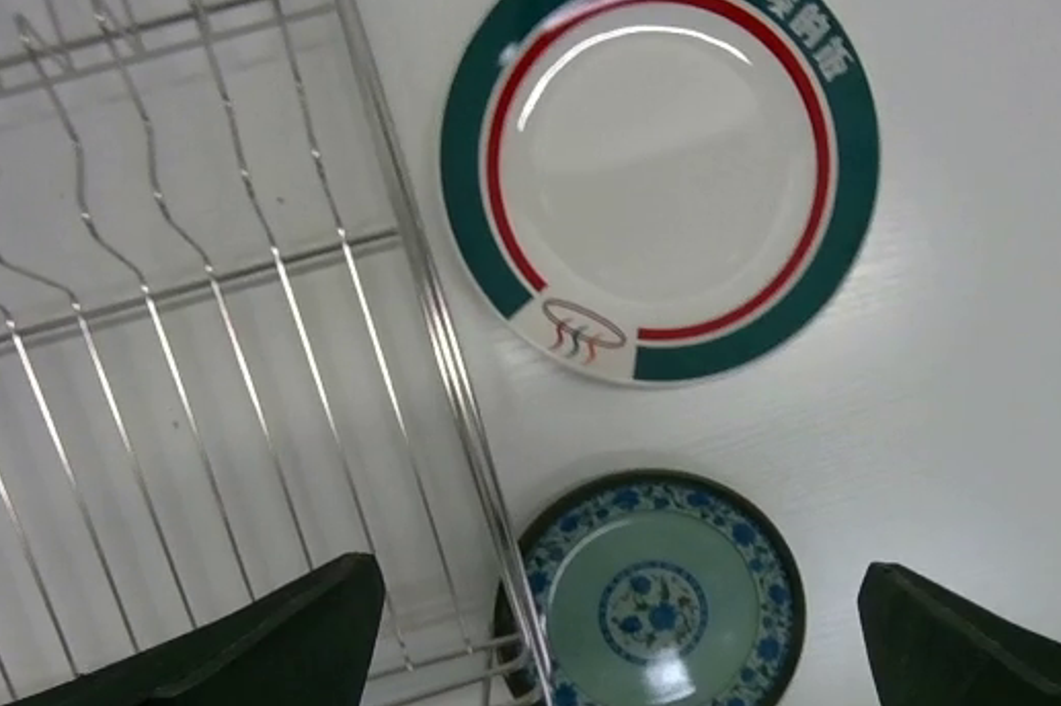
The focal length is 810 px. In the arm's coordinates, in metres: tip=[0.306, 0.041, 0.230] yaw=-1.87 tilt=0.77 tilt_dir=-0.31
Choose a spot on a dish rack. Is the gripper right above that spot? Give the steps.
Dish rack: at (214, 388)
Going straight down, the gripper lands at: (610, 464)
Error right in the image: about -0.186 m
Error up in the image: about 0.038 m
Image right, in the arm's axes = (cos(yaw), sin(yaw)) = (cos(-1.87), sin(-1.87)) = (-0.295, -0.956)
Image up, in the arm's axes = (-sin(yaw), cos(yaw)) = (0.956, -0.295)
Move = error right * image right + error up * image up = -0.186 * (-0.295, -0.956) + 0.038 * (0.956, -0.295) = (0.091, 0.167) m
New position = tip + move = (0.306, 0.041) + (0.091, 0.167) = (0.397, 0.208) m
Distance to move = sqrt(0.091^2 + 0.167^2) = 0.190 m
Lined up (within 0.02 m)? 0.190 >= 0.02, so no
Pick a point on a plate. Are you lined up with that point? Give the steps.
Plate: at (661, 124)
Going straight down, the gripper lands at: (610, 464)
Error right in the image: about 0.025 m
Error up in the image: about 0.160 m
Image right, in the arm's axes = (cos(yaw), sin(yaw)) = (cos(-1.87), sin(-1.87)) = (-0.295, -0.956)
Image up, in the arm's axes = (-sin(yaw), cos(yaw)) = (0.956, -0.295)
Move = error right * image right + error up * image up = 0.025 * (-0.295, -0.956) + 0.160 * (0.956, -0.295) = (0.146, -0.071) m
New position = tip + move = (0.306, 0.041) + (0.146, -0.071) = (0.452, -0.030) m
Distance to move = sqrt(0.146^2 + (-0.071)^2) = 0.162 m
Lined up (within 0.02 m)? 0.162 >= 0.02, so no
